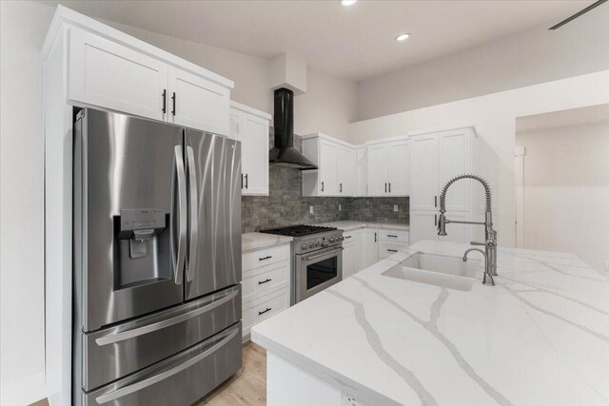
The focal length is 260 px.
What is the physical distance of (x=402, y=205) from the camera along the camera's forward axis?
4.54 metres

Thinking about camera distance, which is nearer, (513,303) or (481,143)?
(513,303)

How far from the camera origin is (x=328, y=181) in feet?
13.3

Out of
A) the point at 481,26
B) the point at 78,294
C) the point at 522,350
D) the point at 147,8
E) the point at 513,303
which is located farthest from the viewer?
the point at 481,26

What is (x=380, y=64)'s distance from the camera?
13.8 ft

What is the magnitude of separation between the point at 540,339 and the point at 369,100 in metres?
4.91

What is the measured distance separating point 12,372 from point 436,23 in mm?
5002

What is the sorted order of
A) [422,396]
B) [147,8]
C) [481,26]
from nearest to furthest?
[422,396] < [147,8] < [481,26]

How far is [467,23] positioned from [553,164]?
2807 millimetres

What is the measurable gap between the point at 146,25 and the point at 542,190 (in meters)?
5.92

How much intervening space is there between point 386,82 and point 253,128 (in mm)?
3112

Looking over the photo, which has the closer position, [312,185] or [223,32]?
[223,32]

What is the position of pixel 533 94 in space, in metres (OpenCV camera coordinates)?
(2.96, -1.40, 3.38)

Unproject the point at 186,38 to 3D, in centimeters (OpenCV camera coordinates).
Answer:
(-122, -171, 271)

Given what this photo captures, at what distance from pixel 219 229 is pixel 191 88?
1.07 m

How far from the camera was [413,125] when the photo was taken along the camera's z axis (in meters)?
4.35

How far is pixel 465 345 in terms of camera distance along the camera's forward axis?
72 cm

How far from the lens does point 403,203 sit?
453cm

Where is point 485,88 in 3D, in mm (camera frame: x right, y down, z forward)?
(2631, -1657, 3789)

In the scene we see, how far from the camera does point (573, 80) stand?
10.3 feet

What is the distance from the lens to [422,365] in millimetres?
632

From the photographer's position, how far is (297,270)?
2.86 metres

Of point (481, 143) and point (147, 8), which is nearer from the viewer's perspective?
point (147, 8)
